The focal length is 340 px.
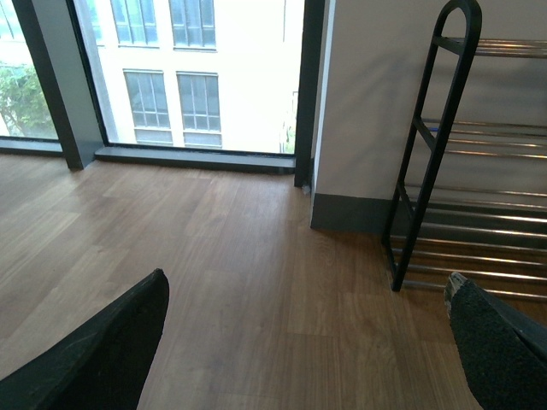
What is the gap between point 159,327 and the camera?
0.09 meters

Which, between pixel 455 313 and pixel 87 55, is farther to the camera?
pixel 87 55

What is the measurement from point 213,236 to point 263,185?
1.084ft

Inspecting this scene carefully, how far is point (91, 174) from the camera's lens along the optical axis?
131.2 centimetres

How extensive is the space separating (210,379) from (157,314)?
59.1cm

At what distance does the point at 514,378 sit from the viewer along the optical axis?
0.238 feet

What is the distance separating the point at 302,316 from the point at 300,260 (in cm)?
17.5

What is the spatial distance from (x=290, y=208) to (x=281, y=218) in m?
0.06

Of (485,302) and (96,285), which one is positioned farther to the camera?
(96,285)

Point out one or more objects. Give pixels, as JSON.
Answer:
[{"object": "window", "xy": [197, 77]}]

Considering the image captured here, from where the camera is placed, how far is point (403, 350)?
65.5 centimetres

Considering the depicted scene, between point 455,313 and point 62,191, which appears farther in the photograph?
point 62,191

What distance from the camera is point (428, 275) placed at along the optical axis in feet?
2.75

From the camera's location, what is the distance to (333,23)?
694 millimetres

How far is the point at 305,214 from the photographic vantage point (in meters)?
1.05

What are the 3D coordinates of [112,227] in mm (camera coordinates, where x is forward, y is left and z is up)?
(1003, 474, -52)

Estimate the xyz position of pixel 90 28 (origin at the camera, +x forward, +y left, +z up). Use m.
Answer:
(1.341, 0.726, 0.721)

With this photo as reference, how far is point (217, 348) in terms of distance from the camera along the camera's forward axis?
0.66 m
